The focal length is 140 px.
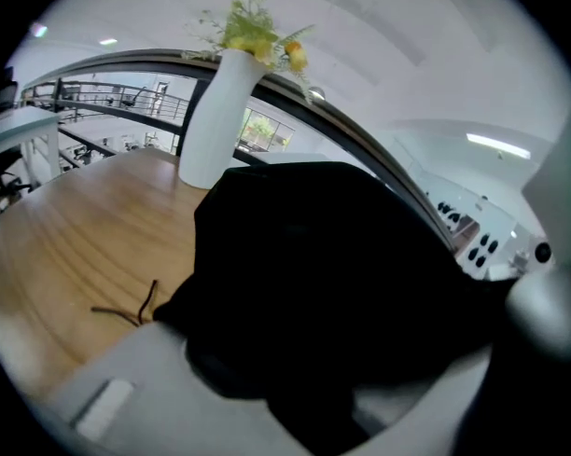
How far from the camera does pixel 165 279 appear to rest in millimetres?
101

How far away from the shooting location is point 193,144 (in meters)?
0.190

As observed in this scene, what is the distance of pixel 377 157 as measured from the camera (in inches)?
14.13

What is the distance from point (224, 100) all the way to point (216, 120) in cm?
3.5

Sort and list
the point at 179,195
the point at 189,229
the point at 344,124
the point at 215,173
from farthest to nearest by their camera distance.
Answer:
1. the point at 344,124
2. the point at 215,173
3. the point at 179,195
4. the point at 189,229

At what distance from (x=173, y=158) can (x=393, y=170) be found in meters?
0.643

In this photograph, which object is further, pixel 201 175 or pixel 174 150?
pixel 174 150

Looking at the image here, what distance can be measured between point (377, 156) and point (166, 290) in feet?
1.771

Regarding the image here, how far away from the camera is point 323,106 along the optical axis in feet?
0.946

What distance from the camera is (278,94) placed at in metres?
0.274

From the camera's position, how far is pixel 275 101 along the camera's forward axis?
0.284 meters

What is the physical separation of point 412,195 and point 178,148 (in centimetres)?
83.9

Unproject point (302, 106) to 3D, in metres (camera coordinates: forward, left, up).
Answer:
(0.293, -0.044, 0.312)

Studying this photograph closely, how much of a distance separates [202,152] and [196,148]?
0.044ft

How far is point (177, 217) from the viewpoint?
0.159 meters

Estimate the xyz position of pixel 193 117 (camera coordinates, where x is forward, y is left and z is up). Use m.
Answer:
(0.171, 0.153, 0.183)

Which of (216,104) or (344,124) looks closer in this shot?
(216,104)

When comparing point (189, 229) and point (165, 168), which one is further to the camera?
point (165, 168)

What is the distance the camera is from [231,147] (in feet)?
0.753

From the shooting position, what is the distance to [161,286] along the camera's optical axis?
0.095 m

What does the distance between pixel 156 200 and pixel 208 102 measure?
17.0 centimetres

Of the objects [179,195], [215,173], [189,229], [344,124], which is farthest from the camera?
[344,124]

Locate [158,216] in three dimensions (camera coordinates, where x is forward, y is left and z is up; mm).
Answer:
(142, 160, 13)
